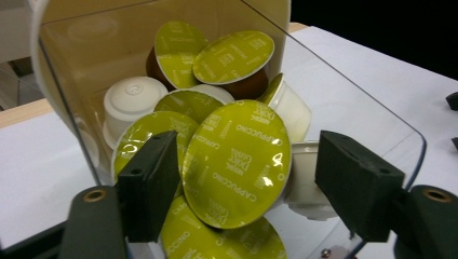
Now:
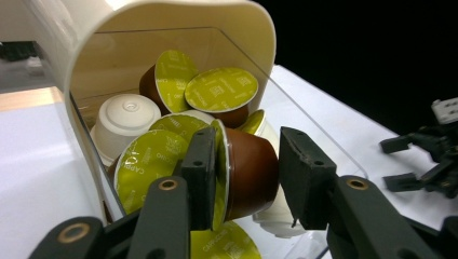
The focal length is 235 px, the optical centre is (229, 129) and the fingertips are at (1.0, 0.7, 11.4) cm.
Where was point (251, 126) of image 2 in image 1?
[268, 94]
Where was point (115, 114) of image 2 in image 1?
[118, 100]
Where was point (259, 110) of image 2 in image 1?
[279, 74]
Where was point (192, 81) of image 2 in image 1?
[201, 53]
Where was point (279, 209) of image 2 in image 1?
[311, 190]
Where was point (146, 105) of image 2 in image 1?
[150, 86]
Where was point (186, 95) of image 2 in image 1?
[194, 69]
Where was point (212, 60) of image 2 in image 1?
[224, 28]
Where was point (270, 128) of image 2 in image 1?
[292, 93]
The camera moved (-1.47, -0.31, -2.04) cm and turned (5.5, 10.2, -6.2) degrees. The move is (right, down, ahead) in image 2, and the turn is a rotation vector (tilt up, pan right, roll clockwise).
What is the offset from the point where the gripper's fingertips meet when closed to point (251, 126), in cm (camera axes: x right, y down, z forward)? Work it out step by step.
In image 1: (268, 94)
Lens distortion: small
Corrected for the turn = (268, 94) rotated by (-5.5, -10.2, 6.2) degrees = (228, 119)
Parallax in x = 228 - 251 = -23 px
Pixels from centre = 228 - 229 = -1 px
Depth = (focal length · move right - pixels from centre · move ahead) / parallax = (235 · (-1.47) - (-1) · (-2.04)) / (-23) = (-345.45 - 2.04) / (-23) = -347.49 / (-23) = 15.1 cm
Right of the camera = (x - centre x) · depth / focal length = (251 - 229) · 15.1 / 235 = 1.4 cm
Down from the camera = (y - centre y) · depth / focal length = (126 - 129) · 15.1 / 235 = -0.2 cm
Offset = (right, down, depth) - fingertips = (1.4, -0.2, 15.1) - (1.0, 0.7, 11.4) = (0.4, -0.9, 3.7) cm
Is that point where the fingertips would close? no
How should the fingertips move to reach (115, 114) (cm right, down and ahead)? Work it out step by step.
In image 1: (118, 100)
Lens distortion: small
Corrected for the turn = (118, 100) rotated by (-5.5, -10.2, 6.2) degrees = (66, 105)
Parallax in x = 66 - 115 = -49 px
Pixels from centre = 66 - 229 = -163 px
Depth = (focal length · move right - pixels from centre · move ahead) / parallax = (235 · (-1.47) - (-163) · (-2.04)) / (-49) = (-345.45 - 332.52) / (-49) = -677.97 / (-49) = 13.8 cm
Right of the camera = (x - centre x) · depth / focal length = (115 - 229) · 13.8 / 235 = -6.7 cm
Down from the camera = (y - centre y) · depth / focal length = (114 - 129) · 13.8 / 235 = -0.9 cm
Offset = (right, down, depth) - fingertips = (-6.7, -0.9, 13.8) - (1.0, 0.7, 11.4) = (-7.7, -1.6, 2.4) cm
Is that point where the fingertips would close? no
